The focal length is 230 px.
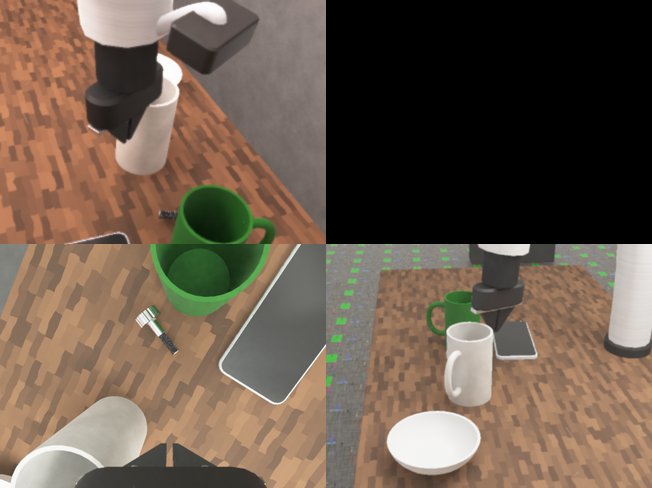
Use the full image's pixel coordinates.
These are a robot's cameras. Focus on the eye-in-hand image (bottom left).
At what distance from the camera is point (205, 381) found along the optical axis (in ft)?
0.782

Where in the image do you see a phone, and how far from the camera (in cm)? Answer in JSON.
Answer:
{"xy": [282, 328], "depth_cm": 21.7}

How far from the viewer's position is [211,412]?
9.54 inches

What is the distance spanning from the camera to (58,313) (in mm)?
242

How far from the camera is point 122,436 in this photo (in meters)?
0.179

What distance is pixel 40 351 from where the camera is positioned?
0.250 metres

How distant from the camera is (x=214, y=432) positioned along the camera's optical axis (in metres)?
0.245

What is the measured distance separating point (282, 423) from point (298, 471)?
0.185ft

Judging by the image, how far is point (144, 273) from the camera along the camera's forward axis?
0.753 feet

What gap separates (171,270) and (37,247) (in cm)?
14.2

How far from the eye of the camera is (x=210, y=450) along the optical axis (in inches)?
9.76

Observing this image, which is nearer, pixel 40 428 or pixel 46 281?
pixel 46 281

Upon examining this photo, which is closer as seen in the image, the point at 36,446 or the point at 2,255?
the point at 36,446

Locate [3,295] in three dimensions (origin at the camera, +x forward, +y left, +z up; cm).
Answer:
(69.6, 48.5, 21.4)

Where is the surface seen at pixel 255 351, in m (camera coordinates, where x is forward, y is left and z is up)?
(0.222, -0.090, 0.014)

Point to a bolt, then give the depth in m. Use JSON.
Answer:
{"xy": [151, 321], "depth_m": 0.218}

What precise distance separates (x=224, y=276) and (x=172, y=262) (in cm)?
5.2

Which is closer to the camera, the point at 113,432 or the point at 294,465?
the point at 113,432

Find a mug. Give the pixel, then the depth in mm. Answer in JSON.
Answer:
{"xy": [88, 437], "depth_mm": 152}

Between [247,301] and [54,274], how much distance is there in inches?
7.83
